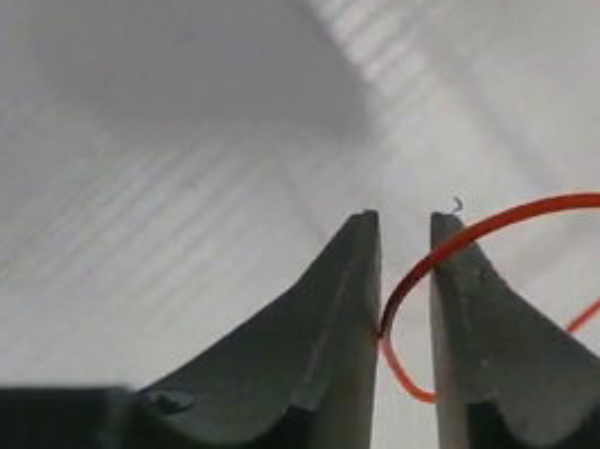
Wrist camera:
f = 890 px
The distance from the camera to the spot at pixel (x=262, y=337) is 9 cm.
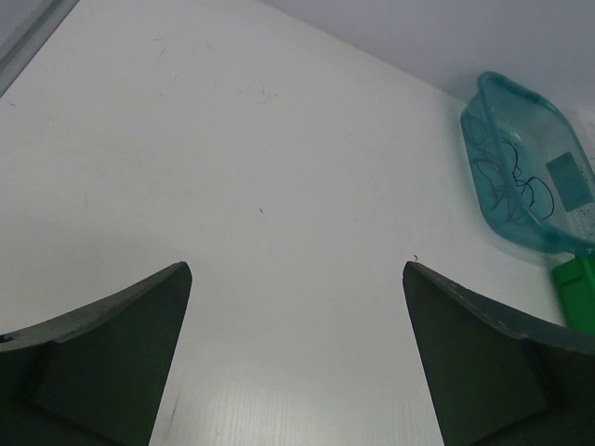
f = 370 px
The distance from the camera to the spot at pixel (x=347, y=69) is 65 cm.
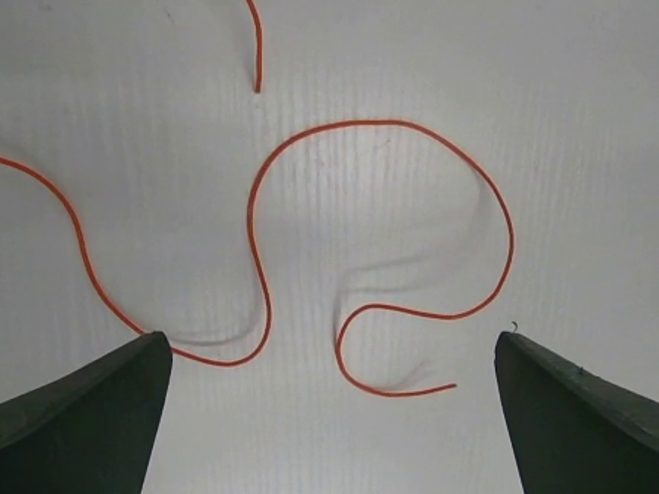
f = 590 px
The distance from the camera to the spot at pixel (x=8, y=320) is 21 cm.
